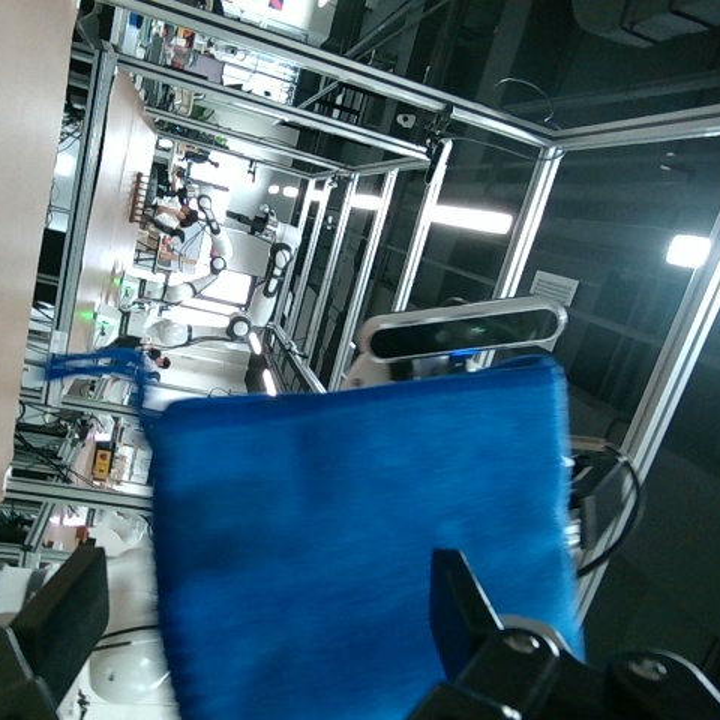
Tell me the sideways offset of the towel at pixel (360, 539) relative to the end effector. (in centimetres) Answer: 2.5 cm right, roughly.
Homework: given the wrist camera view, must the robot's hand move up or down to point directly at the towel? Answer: Go up.
